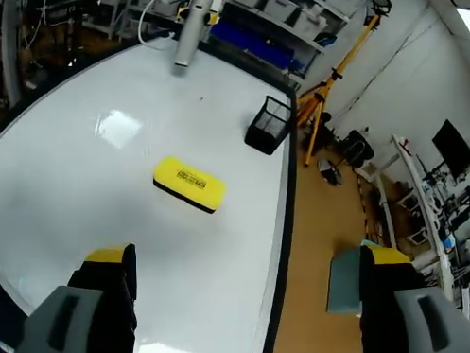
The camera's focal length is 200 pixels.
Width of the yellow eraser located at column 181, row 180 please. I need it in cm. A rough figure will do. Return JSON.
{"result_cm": 5}
